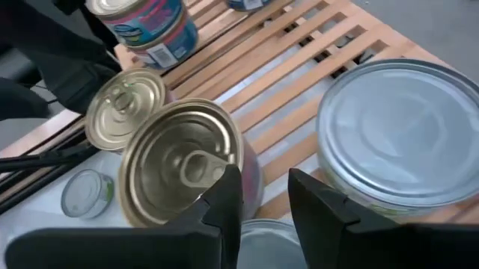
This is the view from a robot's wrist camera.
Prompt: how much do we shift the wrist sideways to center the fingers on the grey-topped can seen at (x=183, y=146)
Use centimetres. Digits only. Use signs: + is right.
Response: -4.8

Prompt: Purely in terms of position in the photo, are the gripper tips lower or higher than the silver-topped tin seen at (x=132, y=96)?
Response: lower

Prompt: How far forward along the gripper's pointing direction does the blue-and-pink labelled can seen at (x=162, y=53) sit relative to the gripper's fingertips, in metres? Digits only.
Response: 0.183

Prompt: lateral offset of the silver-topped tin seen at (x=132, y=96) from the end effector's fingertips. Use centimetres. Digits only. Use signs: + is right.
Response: -11.4

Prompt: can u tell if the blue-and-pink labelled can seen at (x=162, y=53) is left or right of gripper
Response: left

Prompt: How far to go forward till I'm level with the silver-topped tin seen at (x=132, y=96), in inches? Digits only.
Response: 5.0

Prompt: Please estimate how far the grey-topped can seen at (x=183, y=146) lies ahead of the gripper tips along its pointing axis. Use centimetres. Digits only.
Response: 4.6

